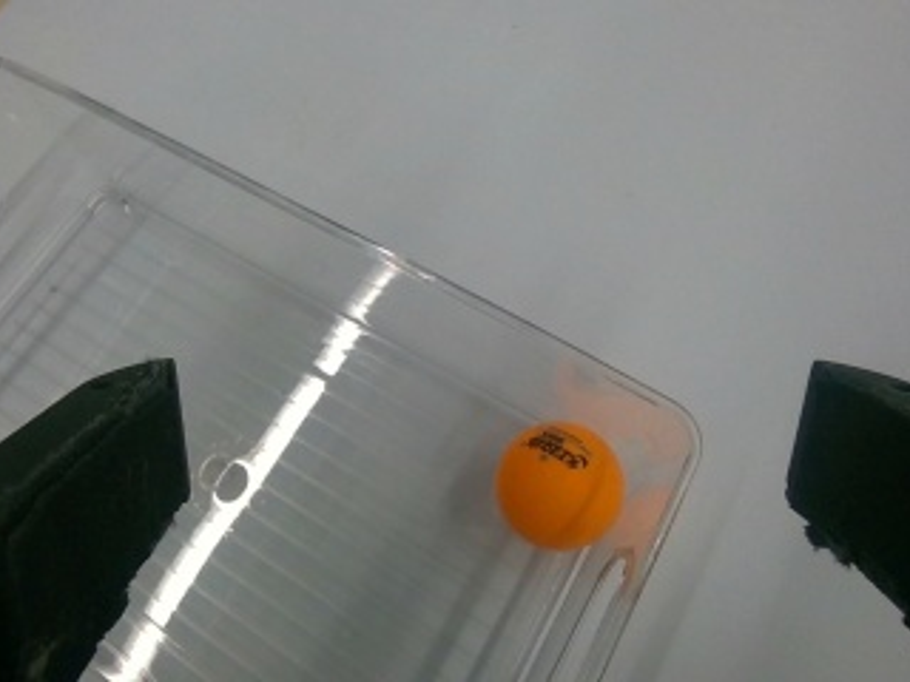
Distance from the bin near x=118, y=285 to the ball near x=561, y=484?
205 mm

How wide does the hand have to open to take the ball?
39 mm

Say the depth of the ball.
182 mm

